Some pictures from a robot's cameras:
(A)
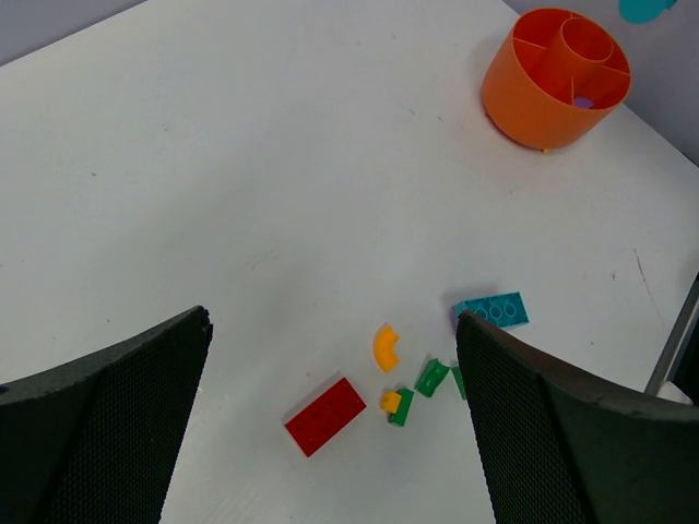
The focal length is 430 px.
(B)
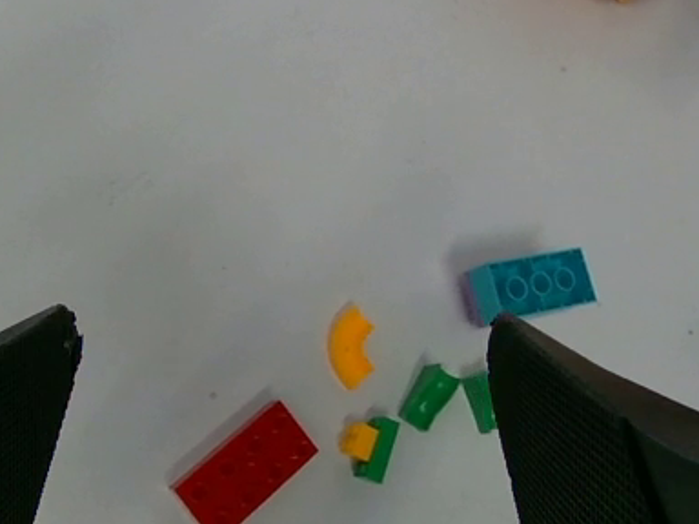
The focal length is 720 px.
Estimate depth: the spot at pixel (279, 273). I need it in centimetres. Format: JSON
{"estimate_cm": 37.8}
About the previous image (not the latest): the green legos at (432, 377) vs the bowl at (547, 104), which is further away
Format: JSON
{"estimate": "bowl"}
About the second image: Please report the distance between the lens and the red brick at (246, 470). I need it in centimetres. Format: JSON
{"estimate_cm": 33.0}
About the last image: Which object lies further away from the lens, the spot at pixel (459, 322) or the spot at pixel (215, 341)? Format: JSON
{"estimate": "spot at pixel (459, 322)"}
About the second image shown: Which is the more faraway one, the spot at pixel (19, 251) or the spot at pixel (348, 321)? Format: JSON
{"estimate": "spot at pixel (348, 321)"}
